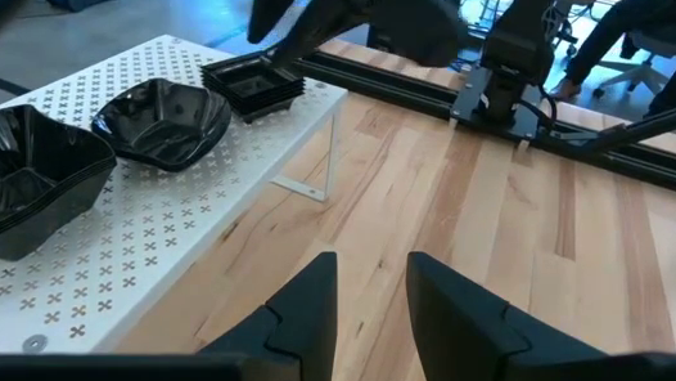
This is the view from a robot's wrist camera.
closer to camera (the point at [607, 246] vs the point at [208, 98]) ... point at [208, 98]
camera-nearest of the point at [513, 179] and the point at [13, 264] ... point at [13, 264]
depth to the point at [303, 18] (cm) ... 25.0
distance camera to the point at [399, 135] (cm) ... 60.3
camera depth of the point at [82, 278] (cm) ... 21.1
